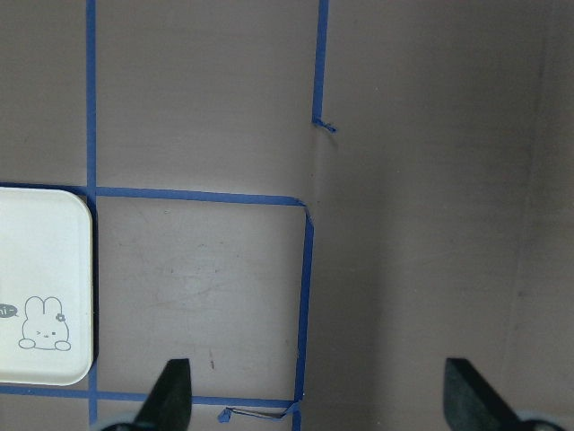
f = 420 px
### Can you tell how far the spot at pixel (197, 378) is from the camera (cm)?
Close to 48.3 cm.

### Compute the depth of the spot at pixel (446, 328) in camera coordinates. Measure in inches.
The spot at pixel (446, 328) sits about 18.8 in away.

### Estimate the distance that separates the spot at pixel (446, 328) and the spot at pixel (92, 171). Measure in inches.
Just about 17.0 in.

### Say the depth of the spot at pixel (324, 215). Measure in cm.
45.8 cm from the camera.

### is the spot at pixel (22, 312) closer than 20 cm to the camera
No.

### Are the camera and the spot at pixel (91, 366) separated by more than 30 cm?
Yes.

